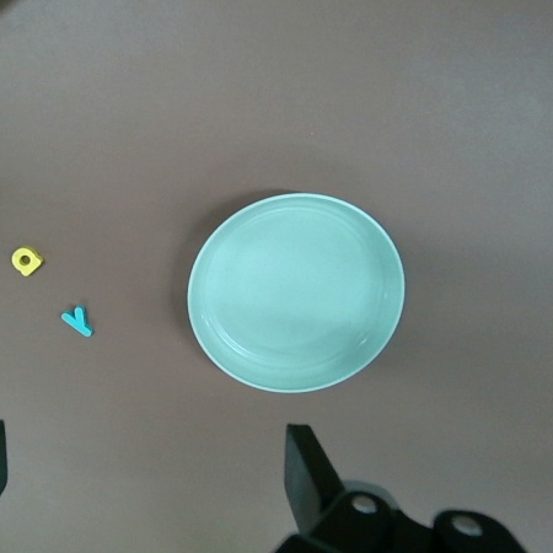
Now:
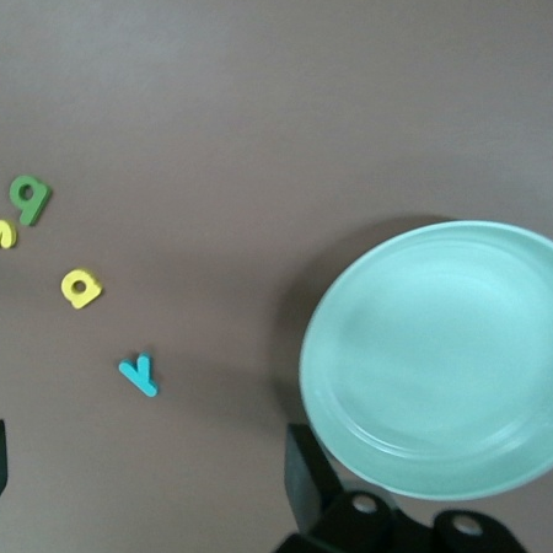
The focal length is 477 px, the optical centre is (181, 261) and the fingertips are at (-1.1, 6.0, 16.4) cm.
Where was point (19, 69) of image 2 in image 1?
out of view
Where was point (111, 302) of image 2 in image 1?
[50, 269]
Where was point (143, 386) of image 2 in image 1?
[81, 329]
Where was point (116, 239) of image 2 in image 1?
[48, 222]
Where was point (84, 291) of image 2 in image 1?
[29, 263]
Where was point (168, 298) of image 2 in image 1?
[92, 262]
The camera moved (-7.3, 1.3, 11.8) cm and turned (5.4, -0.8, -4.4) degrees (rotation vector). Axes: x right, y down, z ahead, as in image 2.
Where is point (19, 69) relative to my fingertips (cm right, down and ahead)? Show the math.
Match in image 1: out of view, so can't triangulate
Estimated depth ≈ 32.0 cm
Right of the camera ≈ -11.0 cm
Down from the camera ≈ -13.0 cm
Offset = (right, down, depth) − fingertips = (-11.0, -13.0, 32.0) − (-1.1, 6.0, 16.4) = (-9.9, -19.0, 15.6) cm
Would the fingertips close on that exact spot? no
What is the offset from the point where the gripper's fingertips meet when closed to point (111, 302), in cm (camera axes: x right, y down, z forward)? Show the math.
Match in image 1: (50, 269)
Lens distortion: small
With the camera's turn undone = (50, 269) rotated by (-5.4, 0.8, 4.4) degrees = (55, 304)
Shift in x = 55 − 111 = -56 px
Pixels from centre = 55 − 181 = -126 px
Depth = (focal length × move right − pixels from centre × move ahead) / shift = (477 × (-7.3) − (-126) × 11.8) / (-56) = (-3482.1 − (-1486.8)) / (-56) = -1995.3 / (-56) = 35.6 cm
Right of the camera = (x − centre x) × depth / focal length = (111 − 181) × 35.6 / 477 = -5.2 cm
Down from the camera = (y − centre y) × depth / focal length = (302 − 261) × 35.6 / 477 = 3.1 cm
Offset = (right, down, depth) − fingertips = (-5.2, 3.1, 35.6) − (-1.1, 6.0, 16.4) = (-4.1, -2.9, 19.2) cm
Would the fingertips close on that exact spot? no
